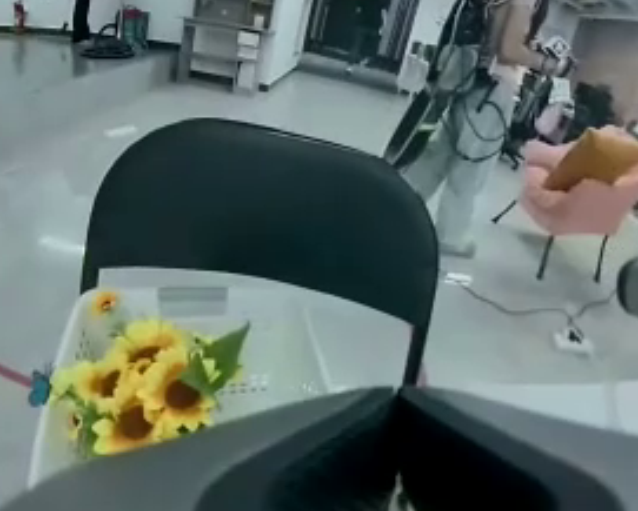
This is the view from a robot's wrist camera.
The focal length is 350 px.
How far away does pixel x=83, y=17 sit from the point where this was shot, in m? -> 2.93 m
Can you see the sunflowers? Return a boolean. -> true
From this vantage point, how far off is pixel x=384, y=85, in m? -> 5.57 m
